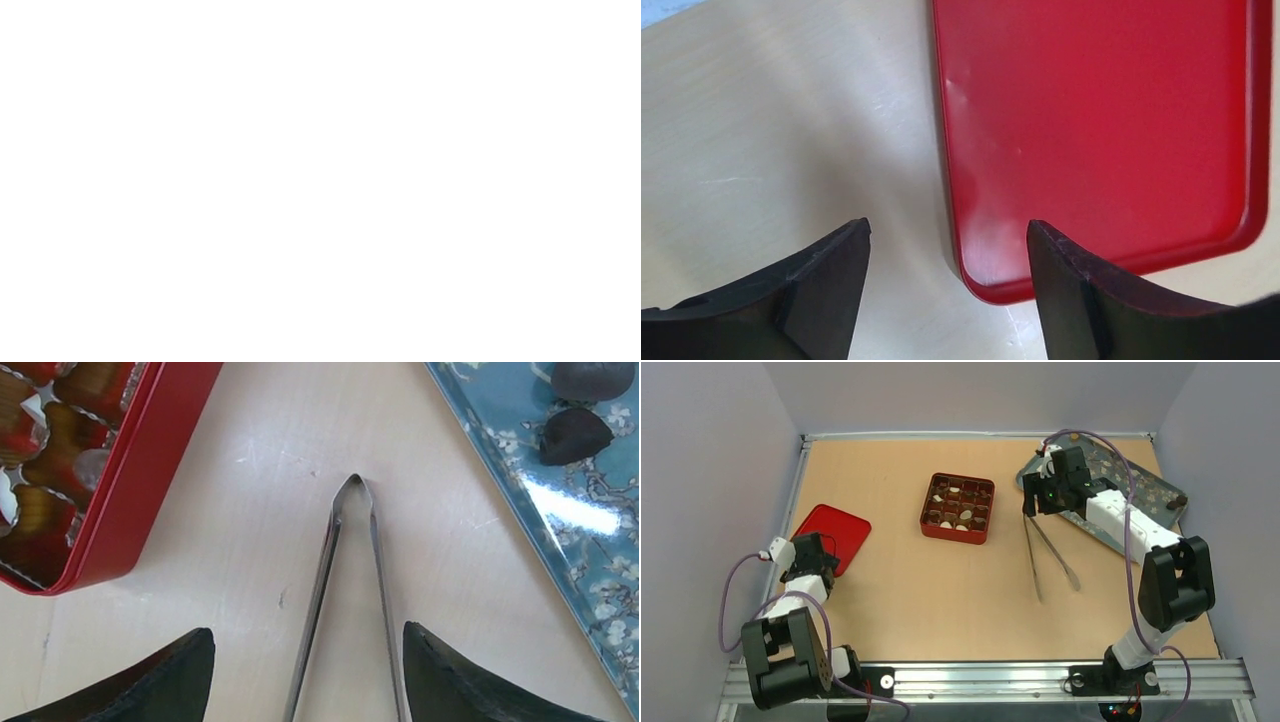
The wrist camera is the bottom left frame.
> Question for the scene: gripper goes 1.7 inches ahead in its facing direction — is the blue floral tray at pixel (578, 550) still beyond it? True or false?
True
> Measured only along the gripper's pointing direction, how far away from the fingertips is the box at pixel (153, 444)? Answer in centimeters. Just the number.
11.1
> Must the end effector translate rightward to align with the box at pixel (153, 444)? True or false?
False
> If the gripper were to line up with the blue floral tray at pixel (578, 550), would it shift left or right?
right
